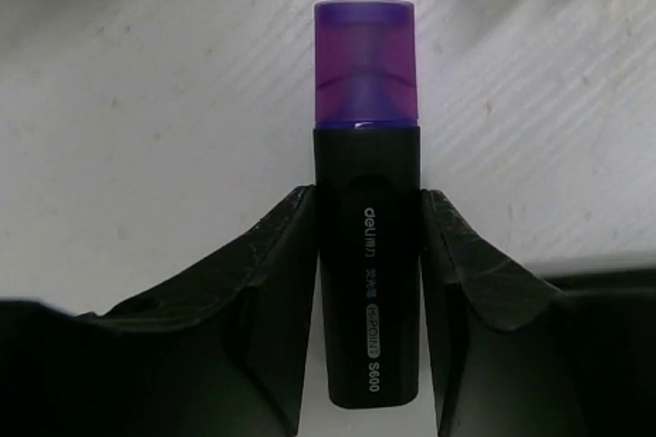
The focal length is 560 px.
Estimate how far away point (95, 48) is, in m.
0.156
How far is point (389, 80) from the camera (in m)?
0.135
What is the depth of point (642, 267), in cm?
15.1
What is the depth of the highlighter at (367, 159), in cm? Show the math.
Physical size ≈ 9.9 cm
Opposite edges: (367, 0), (367, 407)
Size in the image = 407 − 0 = 407 px
Distance from the camera = focal length × physical size ÷ size in the image = 560 × 9.9 ÷ 407 = 13.6 cm
